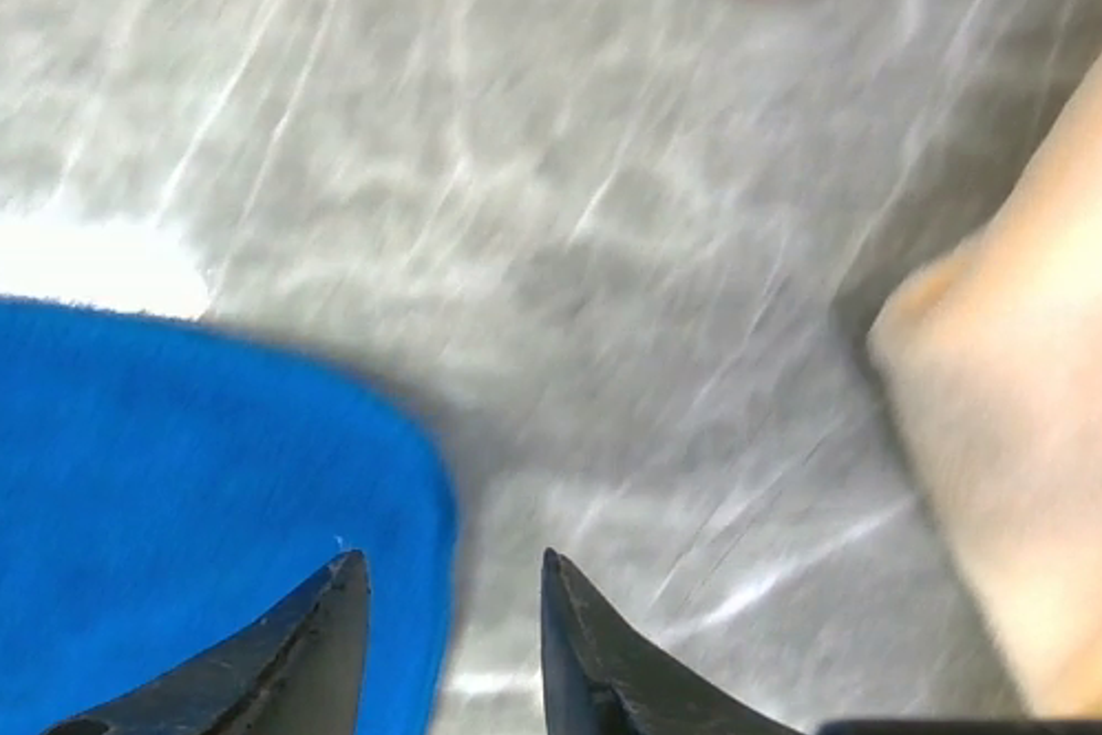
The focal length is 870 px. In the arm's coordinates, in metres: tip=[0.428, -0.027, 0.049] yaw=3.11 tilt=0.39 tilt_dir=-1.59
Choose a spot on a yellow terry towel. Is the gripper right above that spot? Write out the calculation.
Yellow terry towel: at (1021, 352)
Spot straight below the gripper: (459, 474)
Offset right in the picture ≈ 0.095 m
Offset up in the picture ≈ 0.036 m
Picture right, in the arm's axes = (cos(yaw), sin(yaw)) = (cos(3.11), sin(3.11)) = (-1.000, 0.032)
Picture up, in the arm's axes = (-sin(yaw), cos(yaw)) = (-0.032, -1.000)
Move = offset right × picture right + offset up × picture up = 0.095 × (-1.000, 0.032) + 0.036 × (-0.032, -1.000) = (-0.096, -0.033) m
Target = tip + move = (0.428, -0.027) + (-0.096, -0.033) = (0.332, -0.060) m
Length of the move = √((-0.096)² + (-0.033)²) = 0.102 m
Lined up (within 0.02 m)? 0.102 ≥ 0.02, so no
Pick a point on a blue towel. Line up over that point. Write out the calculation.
Blue towel: at (25, 504)
Spot straight below the gripper: (459, 474)
Offset right in the picture ≈ -0.094 m
Offset up in the picture ≈ -0.007 m
Picture right, in the arm's axes = (cos(yaw), sin(yaw)) = (cos(3.11), sin(3.11)) = (-1.000, 0.032)
Picture up, in the arm's axes = (-sin(yaw), cos(yaw)) = (-0.032, -1.000)
Move = offset right × picture right + offset up × picture up = -0.094 × (-1.000, 0.032) + (-0.007) × (-0.032, -1.000) = (0.094, 0.004) m
Target = tip + move = (0.428, -0.027) + (0.094, 0.004) = (0.522, -0.023) m
Length of the move = √(0.094² + 0.004²) = 0.094 m
Lined up before the move (within 0.02 m)? 0.094 ≥ 0.02, so no
